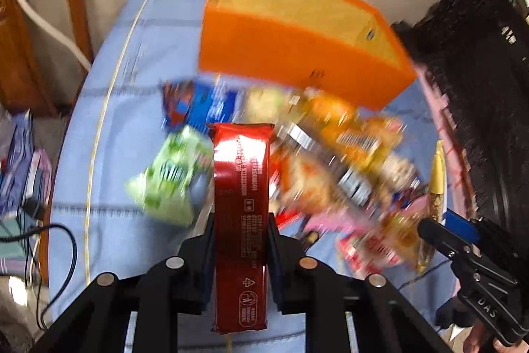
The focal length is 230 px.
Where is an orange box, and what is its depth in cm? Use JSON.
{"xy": [277, 25], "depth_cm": 23.3}
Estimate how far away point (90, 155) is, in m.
0.246
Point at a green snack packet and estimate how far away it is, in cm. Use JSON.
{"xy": [159, 189], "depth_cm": 23.6}
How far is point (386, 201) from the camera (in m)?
0.282
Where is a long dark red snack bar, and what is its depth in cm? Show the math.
Position in the image: (242, 146)
Endpoints: (215, 228), (267, 229)
Apparent size = √((267 - 215)² + (229 - 228)²) = 52 px
Physical size ≈ 2.4 cm
Depth = focal length · physical size / apparent size = 230 · 2.4 / 52 = 10.6 cm
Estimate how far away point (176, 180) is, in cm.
24.1
